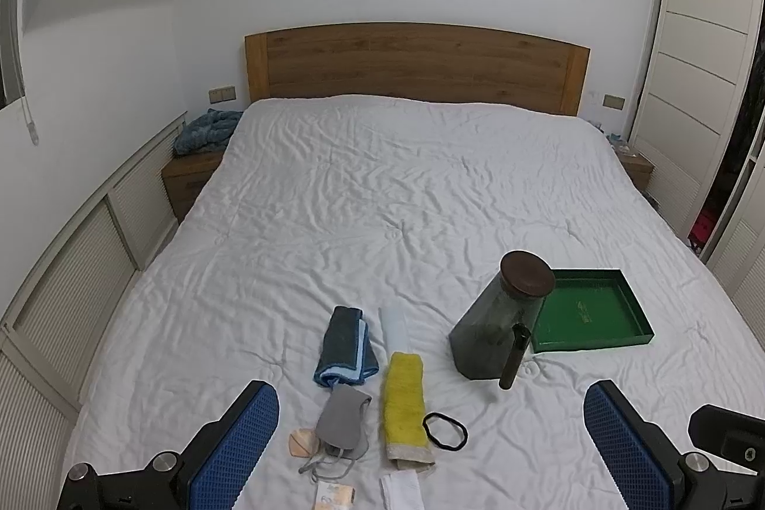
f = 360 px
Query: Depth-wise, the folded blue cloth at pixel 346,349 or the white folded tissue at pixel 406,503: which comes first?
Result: The white folded tissue is closest.
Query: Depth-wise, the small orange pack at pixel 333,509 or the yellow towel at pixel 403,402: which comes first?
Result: The small orange pack is closest.
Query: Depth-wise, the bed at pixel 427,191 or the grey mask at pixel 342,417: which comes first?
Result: The grey mask is closest.
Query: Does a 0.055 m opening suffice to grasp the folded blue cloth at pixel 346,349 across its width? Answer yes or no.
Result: no
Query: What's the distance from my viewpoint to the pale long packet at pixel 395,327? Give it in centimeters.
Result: Maybe 67.6 cm.
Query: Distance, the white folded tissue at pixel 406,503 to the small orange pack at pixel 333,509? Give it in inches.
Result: It's about 4.0 in.
